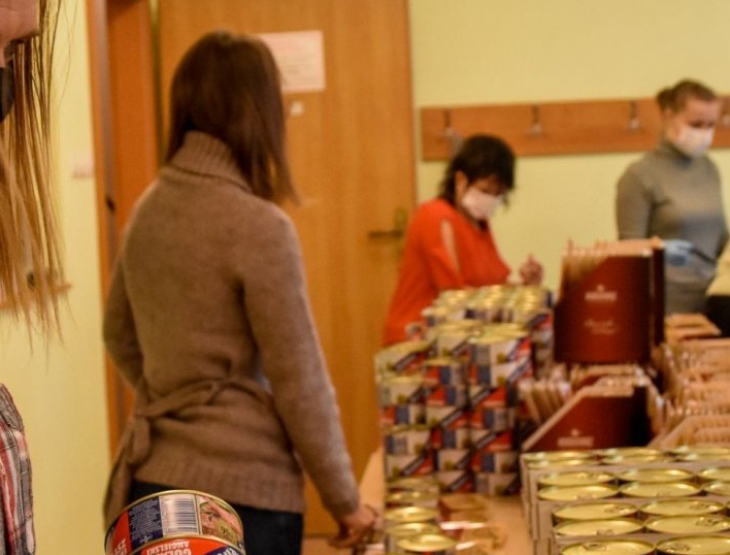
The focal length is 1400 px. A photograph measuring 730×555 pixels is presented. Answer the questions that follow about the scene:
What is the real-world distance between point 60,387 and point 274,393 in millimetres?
1957

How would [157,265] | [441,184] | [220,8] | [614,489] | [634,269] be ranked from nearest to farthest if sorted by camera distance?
[614,489]
[157,265]
[634,269]
[441,184]
[220,8]

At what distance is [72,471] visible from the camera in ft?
14.5

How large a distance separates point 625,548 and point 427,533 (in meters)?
0.75

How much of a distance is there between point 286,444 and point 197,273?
38 centimetres

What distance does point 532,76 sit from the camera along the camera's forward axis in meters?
6.00

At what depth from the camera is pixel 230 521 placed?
115 cm

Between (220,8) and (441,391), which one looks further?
(220,8)

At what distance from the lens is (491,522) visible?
2591mm

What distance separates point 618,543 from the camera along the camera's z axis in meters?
1.63

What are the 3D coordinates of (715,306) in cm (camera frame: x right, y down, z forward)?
(101, 8, 411)

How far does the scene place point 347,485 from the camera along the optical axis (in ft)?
8.52

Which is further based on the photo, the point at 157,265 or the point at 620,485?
the point at 157,265

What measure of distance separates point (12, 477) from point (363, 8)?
493 cm

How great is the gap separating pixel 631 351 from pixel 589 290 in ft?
0.52

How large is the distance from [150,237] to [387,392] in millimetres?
712

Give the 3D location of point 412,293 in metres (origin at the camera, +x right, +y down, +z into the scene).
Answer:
(0.16, 0.05, 4.65)

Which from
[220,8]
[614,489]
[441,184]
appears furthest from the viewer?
[220,8]

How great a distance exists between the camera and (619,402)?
266 centimetres

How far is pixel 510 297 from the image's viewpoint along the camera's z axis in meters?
3.63

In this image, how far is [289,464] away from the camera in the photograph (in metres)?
2.63

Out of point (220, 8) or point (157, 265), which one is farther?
point (220, 8)

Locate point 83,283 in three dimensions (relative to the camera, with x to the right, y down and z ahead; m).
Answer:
(-0.94, 0.02, 4.62)
